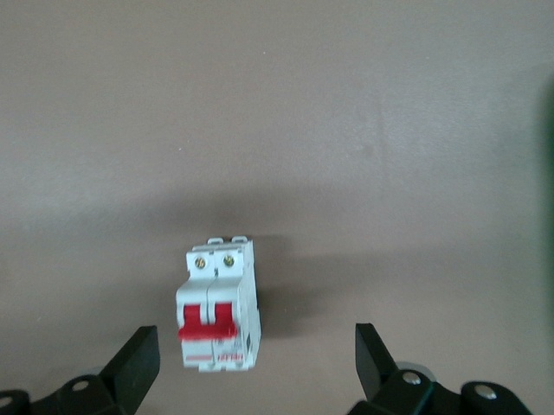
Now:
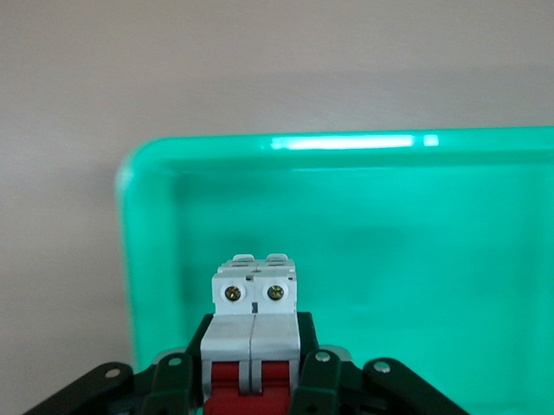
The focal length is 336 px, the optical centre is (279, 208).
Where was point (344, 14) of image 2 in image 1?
out of view
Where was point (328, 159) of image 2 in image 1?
out of view
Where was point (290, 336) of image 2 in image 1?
moved
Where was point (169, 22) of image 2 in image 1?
out of view
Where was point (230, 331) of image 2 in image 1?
moved
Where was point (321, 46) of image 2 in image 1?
out of view
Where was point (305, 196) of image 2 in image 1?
out of view
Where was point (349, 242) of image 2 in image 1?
out of view
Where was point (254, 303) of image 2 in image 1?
moved
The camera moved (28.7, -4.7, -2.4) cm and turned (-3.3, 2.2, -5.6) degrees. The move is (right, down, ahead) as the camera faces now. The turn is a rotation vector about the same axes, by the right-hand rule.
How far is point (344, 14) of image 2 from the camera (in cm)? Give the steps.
In image 1: out of view, so can't triangulate
Depth ≈ 22.9 cm
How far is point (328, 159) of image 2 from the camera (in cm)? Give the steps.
In image 1: out of view, so can't triangulate
Depth ≈ 22.9 cm
